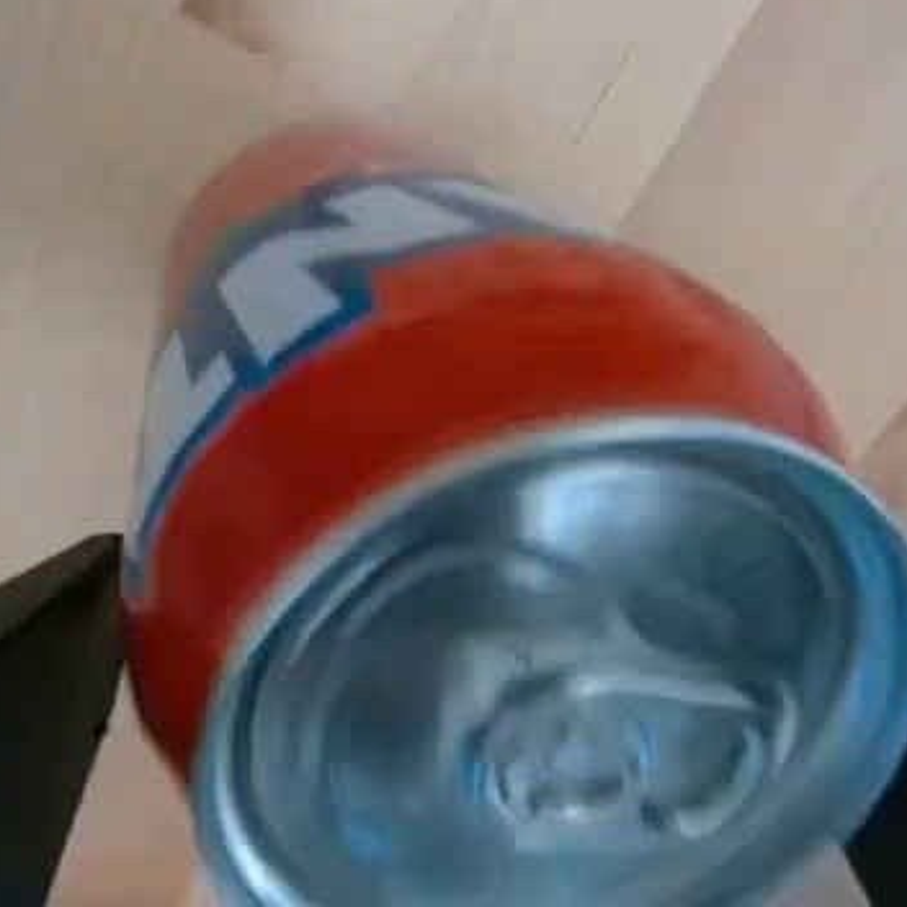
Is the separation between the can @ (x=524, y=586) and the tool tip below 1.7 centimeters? No
